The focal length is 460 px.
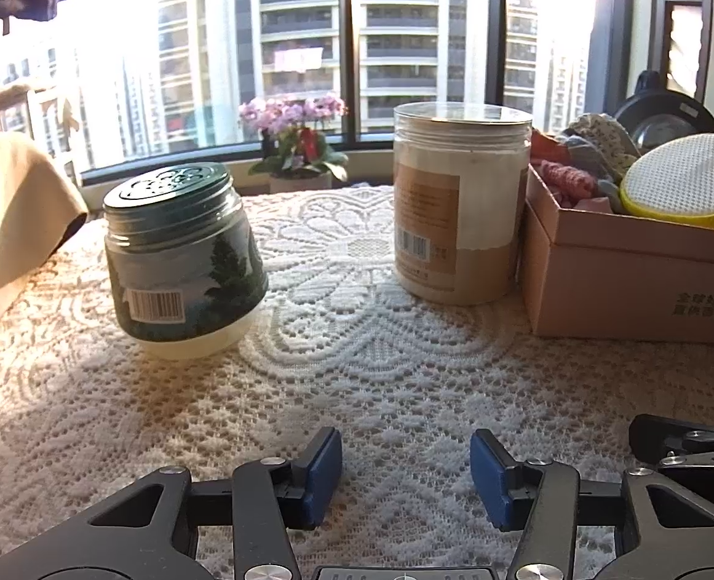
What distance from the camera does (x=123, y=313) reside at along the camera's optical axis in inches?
8.36

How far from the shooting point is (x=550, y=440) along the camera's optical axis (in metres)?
0.170

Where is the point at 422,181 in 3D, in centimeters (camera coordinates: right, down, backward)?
(3.4, -5.9, -24.4)

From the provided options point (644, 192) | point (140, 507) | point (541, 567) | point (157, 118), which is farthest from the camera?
point (157, 118)

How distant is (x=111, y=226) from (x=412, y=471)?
17.7cm

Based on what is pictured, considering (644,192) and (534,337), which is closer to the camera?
(534,337)

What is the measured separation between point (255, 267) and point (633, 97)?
1.623m

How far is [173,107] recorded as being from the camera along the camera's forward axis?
1.953m

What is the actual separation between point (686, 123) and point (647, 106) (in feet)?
0.505

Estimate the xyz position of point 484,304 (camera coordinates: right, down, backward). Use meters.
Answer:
(0.074, 0.008, -0.260)

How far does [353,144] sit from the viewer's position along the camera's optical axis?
80.06 inches

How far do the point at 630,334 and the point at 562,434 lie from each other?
80 millimetres

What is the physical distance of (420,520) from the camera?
143 millimetres

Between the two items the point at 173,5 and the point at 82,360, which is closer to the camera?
the point at 82,360

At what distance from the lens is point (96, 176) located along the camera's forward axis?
77.04 inches

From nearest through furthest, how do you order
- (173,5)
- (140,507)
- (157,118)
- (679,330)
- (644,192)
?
(140,507) → (679,330) → (644,192) → (173,5) → (157,118)

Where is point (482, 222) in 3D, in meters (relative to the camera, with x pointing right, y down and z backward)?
(0.067, -0.037, -0.239)

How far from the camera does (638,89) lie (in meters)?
1.645

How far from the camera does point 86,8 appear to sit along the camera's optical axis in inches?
63.59

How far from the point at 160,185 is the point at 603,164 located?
0.308 metres

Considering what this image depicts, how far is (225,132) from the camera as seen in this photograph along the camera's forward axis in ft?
6.690

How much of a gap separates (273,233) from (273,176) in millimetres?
1522

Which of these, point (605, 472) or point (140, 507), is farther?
point (605, 472)
